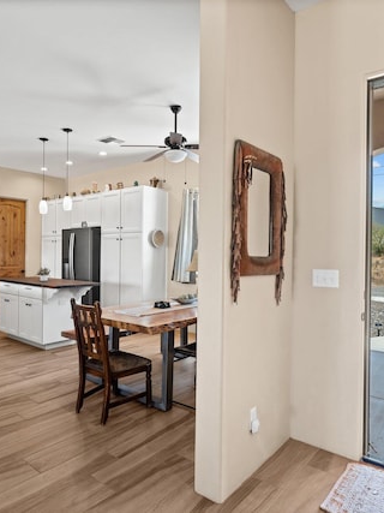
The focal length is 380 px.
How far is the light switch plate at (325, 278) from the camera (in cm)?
233.0
